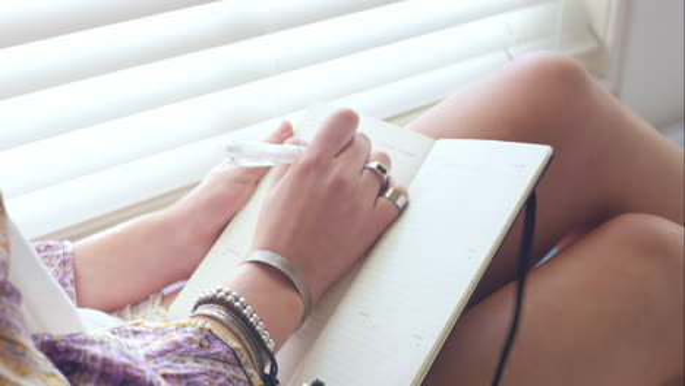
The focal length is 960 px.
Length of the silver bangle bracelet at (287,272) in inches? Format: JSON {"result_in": 2.4}
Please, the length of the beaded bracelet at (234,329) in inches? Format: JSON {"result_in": 2.5}
